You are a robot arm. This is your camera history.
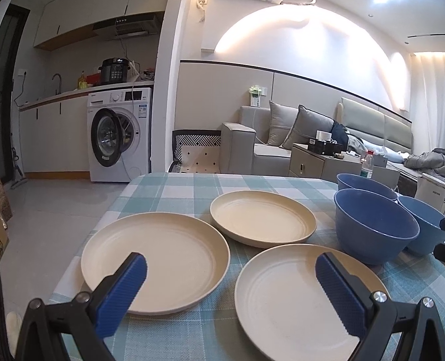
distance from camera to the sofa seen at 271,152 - 1.67 m
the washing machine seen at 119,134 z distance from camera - 1.33 m
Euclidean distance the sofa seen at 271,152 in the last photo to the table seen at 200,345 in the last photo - 1.64 m
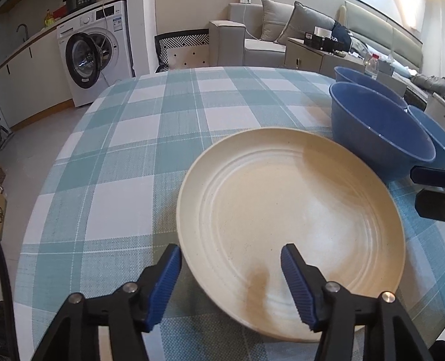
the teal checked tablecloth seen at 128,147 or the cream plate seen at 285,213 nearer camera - the cream plate
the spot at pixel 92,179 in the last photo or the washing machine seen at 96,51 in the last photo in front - the spot at pixel 92,179 in the last photo
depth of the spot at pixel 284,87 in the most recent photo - 0.42 m
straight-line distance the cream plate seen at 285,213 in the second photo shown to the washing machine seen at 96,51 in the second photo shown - 1.48 m
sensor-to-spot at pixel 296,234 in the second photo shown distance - 0.16 m
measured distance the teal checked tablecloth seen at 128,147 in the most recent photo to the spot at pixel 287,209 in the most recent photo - 0.22 m
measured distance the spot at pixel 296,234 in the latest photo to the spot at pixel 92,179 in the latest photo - 0.24 m
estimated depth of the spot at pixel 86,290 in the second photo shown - 0.13 m
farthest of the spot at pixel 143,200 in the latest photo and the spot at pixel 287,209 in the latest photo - the spot at pixel 143,200 in the latest photo
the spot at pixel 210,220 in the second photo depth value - 0.16 m
